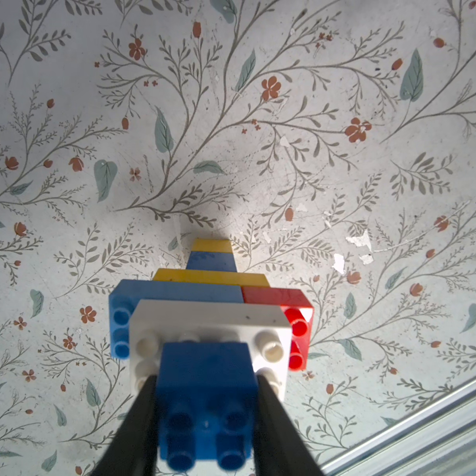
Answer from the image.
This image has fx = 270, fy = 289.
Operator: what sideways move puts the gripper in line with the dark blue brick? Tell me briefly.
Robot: Just about 0.1 centimetres right.
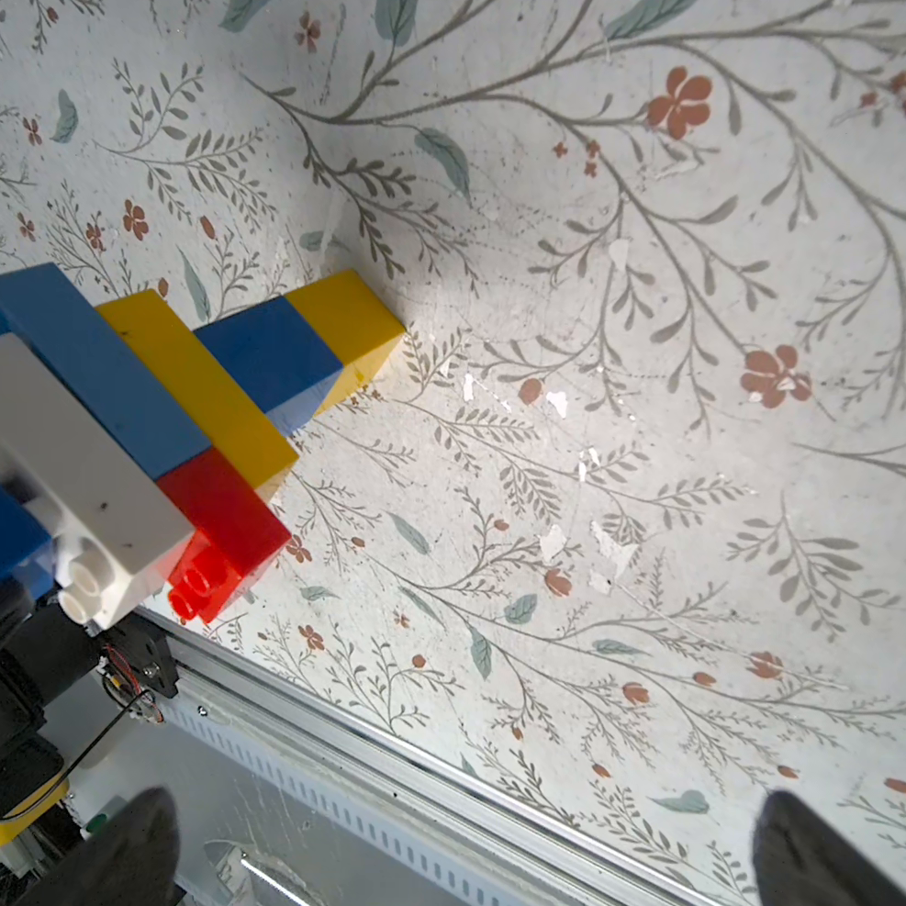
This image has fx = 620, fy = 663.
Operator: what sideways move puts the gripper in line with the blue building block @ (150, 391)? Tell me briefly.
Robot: Just about 8.2 centimetres left.
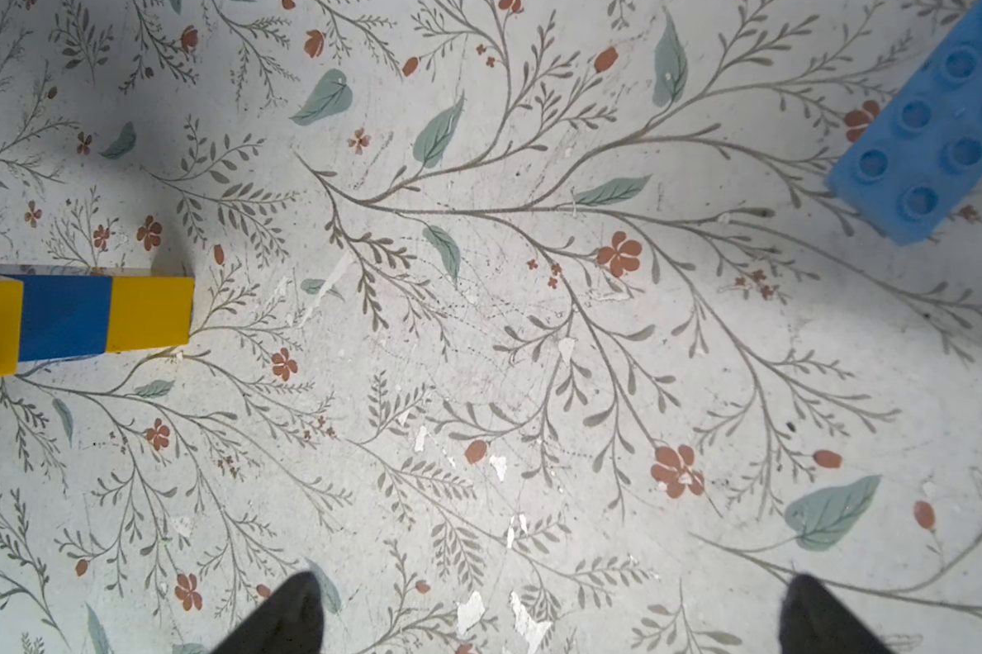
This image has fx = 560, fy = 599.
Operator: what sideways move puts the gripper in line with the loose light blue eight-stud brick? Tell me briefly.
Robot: Just about 11.4 centimetres right.
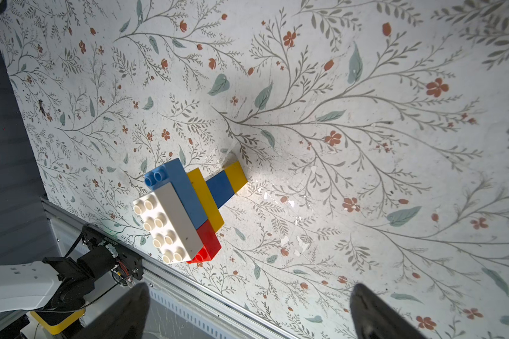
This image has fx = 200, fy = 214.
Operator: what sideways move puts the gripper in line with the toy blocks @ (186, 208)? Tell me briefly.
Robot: Just about 6.1 centimetres left.
